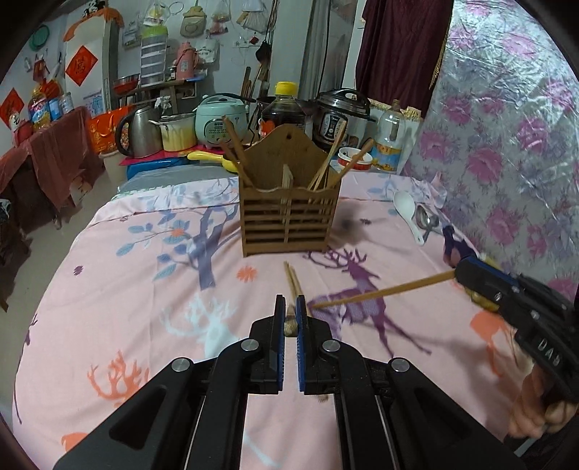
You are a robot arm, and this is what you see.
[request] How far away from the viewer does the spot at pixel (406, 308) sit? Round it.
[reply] ~29 centimeters
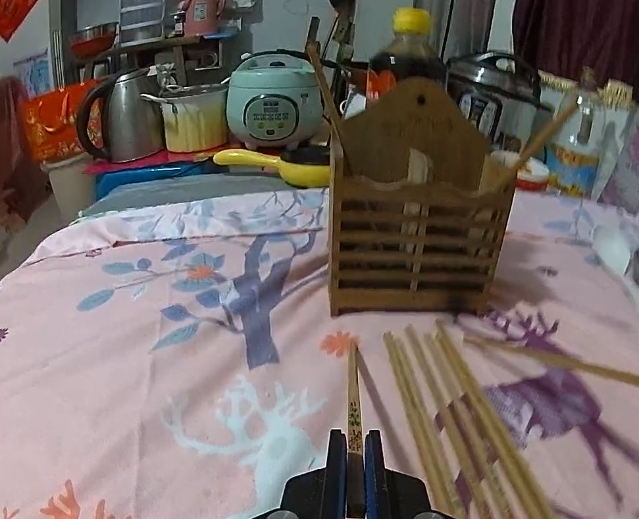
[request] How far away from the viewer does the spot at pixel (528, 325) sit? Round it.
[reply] ~33 centimeters
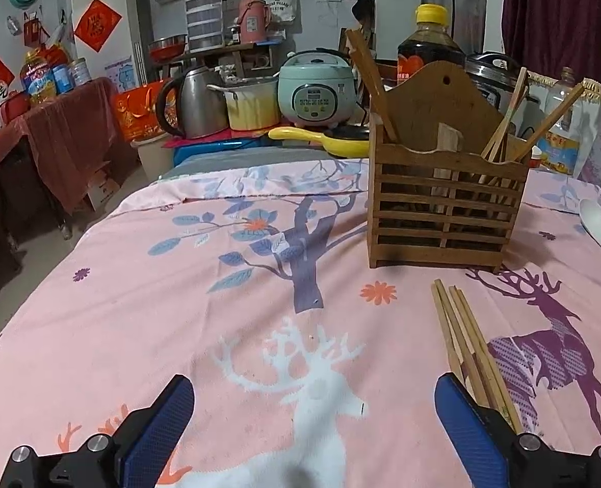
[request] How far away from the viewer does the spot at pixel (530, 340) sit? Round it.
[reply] ~20 centimeters
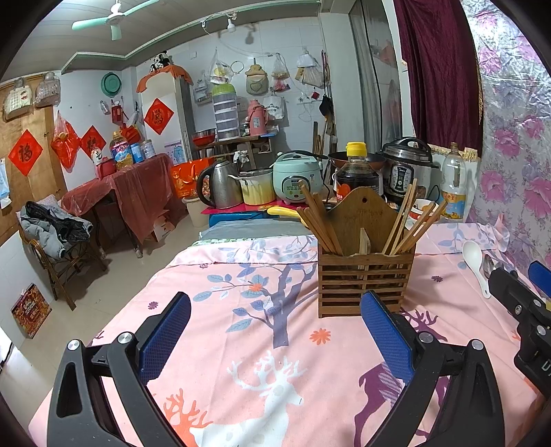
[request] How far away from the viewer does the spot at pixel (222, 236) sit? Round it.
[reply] ~73 centimeters
